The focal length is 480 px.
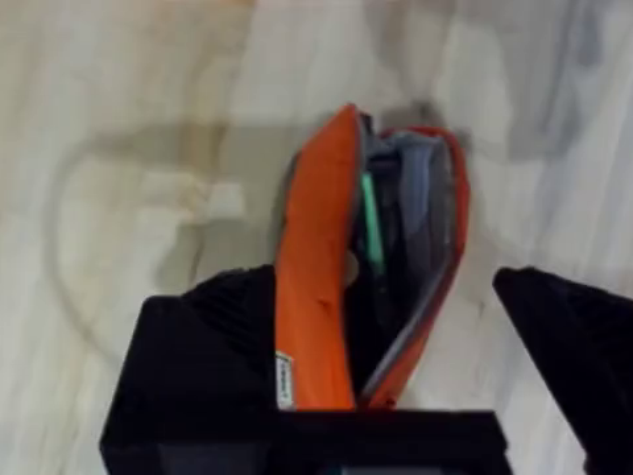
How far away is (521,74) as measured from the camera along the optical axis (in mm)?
364

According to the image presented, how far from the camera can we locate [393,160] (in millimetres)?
318

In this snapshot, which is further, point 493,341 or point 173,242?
point 493,341

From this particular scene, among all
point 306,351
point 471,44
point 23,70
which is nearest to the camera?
point 306,351

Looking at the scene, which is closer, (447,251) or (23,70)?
(447,251)

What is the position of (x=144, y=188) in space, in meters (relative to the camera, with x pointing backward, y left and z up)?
(-0.322, 0.118, 0.034)

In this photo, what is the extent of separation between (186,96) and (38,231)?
0.14 metres

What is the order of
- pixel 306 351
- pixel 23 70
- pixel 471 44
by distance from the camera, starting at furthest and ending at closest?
pixel 471 44
pixel 23 70
pixel 306 351

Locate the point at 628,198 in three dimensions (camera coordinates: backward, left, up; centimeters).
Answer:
(-38.1, -23.3, 2.9)

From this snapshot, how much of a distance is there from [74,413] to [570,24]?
0.45 meters

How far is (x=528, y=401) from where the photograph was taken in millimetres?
374

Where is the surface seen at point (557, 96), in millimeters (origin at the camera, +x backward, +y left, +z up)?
(-369, -176, 103)

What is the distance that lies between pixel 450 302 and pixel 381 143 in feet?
0.44

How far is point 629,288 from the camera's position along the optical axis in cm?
38.4

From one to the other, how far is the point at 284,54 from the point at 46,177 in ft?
0.60

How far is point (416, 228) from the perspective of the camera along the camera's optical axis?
12.28 inches

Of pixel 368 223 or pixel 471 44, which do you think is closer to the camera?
pixel 368 223

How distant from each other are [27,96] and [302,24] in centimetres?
19.3

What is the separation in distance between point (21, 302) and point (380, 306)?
0.793 ft

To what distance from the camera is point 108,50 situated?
1.031 ft

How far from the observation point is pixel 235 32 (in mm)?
328

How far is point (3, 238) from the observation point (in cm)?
30.8

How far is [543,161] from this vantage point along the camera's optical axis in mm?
369
